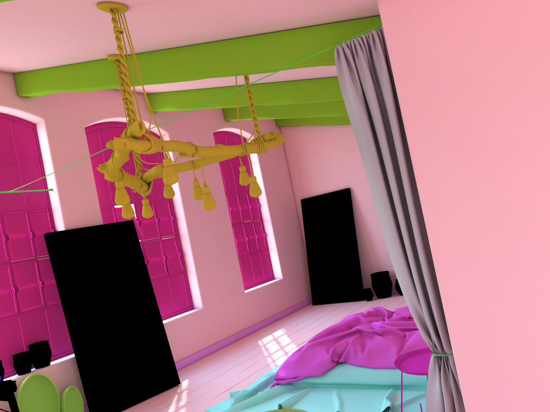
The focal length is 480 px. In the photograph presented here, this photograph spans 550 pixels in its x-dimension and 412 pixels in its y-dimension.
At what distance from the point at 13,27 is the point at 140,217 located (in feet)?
12.4

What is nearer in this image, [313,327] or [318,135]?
[313,327]

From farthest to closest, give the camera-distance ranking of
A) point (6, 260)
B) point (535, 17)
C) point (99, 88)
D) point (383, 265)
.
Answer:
point (383, 265) > point (6, 260) > point (99, 88) > point (535, 17)

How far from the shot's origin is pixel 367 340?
4915 millimetres

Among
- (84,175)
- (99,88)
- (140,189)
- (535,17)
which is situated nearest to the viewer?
(535,17)

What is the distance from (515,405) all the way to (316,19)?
268 centimetres

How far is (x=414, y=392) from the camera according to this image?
14.1 ft

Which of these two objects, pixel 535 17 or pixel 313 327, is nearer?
pixel 535 17

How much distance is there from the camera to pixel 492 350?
2.62 meters

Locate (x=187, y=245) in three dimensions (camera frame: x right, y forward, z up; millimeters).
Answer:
(-1388, 7526, -545)

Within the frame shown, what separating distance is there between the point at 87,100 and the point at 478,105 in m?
5.37

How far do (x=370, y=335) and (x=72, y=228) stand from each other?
12.4 feet

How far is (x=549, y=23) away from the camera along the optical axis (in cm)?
235

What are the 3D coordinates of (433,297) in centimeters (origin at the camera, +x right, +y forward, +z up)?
(93, 281, -51)

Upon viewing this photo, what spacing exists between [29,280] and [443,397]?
15.4ft

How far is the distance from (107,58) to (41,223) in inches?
93.9

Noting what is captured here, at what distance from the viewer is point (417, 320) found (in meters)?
2.96

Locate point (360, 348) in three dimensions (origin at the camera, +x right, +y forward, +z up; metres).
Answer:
(0.86, 4.81, -1.39)

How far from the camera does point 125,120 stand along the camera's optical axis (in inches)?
276

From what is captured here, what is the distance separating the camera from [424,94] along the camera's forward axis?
8.88ft

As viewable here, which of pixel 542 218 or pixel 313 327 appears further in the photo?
pixel 313 327

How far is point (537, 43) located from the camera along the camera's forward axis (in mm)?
2380

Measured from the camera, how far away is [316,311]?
9050 millimetres
